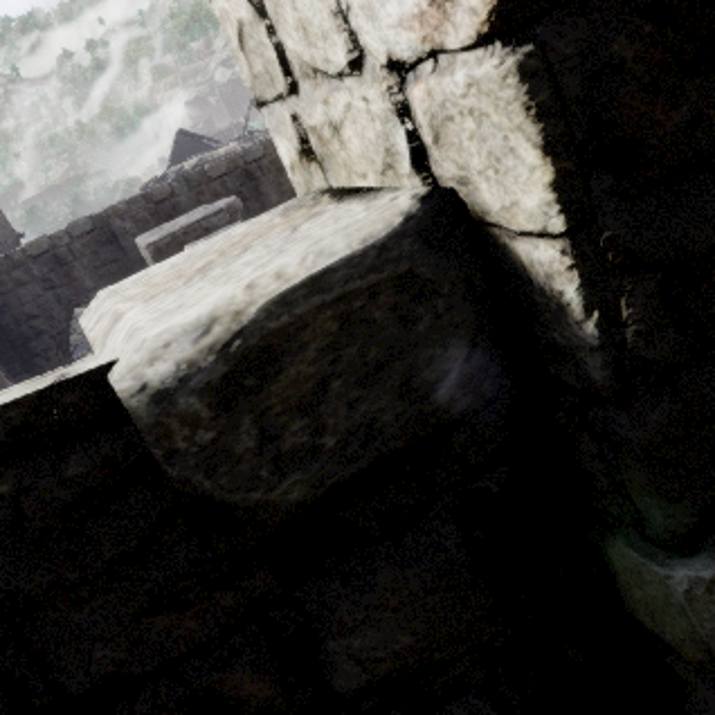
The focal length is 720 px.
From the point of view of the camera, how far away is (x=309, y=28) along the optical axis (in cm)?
152

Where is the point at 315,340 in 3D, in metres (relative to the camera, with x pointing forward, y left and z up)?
(1.28, 0.07, 0.04)

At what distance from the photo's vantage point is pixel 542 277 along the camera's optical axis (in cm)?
125

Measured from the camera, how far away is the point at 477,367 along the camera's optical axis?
1.44m

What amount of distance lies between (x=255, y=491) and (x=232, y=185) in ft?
67.1

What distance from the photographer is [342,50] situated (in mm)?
1436

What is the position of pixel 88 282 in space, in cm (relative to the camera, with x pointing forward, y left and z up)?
(1998, 734, 218)

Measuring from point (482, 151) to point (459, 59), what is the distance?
0.16 meters

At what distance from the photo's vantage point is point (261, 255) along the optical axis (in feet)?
4.69

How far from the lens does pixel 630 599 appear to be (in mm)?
1611

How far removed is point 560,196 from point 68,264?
804 inches

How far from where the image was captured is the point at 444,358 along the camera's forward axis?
4.59ft

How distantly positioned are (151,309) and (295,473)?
41cm

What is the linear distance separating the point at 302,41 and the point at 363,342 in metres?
0.76

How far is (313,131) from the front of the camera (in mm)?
1825

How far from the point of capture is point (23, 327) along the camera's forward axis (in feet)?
64.6

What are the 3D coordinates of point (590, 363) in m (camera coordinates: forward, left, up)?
(1.27, -0.41, 0.00)
